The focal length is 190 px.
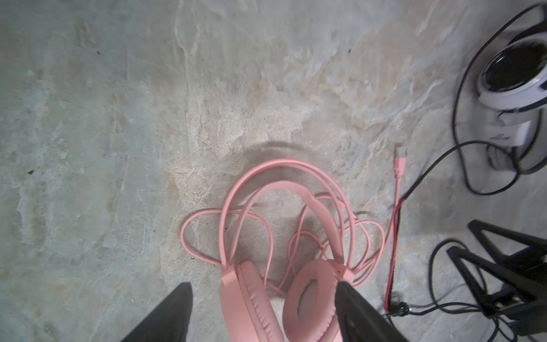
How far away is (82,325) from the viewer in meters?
0.242

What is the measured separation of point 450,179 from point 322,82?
28.9 centimetres

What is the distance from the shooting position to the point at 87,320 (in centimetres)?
24.3

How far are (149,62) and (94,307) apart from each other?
0.974 feet

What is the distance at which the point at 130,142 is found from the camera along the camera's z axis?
23.8 centimetres

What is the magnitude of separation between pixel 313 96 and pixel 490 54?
0.343 m

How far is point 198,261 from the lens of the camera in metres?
0.265

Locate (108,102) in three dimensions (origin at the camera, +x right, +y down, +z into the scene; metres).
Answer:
(-0.187, -0.090, 0.231)

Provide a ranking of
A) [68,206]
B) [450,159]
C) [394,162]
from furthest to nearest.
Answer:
[450,159]
[394,162]
[68,206]

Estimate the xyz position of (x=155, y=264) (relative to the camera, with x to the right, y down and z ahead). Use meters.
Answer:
(-0.144, 0.102, 0.255)

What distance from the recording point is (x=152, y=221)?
250 millimetres

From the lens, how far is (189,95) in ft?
0.812

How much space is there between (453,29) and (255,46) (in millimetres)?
340

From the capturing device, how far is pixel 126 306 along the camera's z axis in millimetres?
251

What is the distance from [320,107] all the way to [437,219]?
28.8 centimetres

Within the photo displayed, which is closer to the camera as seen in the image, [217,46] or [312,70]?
[217,46]

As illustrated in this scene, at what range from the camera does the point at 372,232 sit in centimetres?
31.8

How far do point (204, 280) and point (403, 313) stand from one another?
0.336 metres

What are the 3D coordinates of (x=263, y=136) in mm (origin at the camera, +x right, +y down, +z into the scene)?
(-2, -59, 270)

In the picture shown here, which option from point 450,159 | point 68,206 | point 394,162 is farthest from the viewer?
point 450,159

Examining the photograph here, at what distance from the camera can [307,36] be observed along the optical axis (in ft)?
0.895

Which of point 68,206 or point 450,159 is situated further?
point 450,159

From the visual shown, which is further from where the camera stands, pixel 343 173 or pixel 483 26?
pixel 483 26
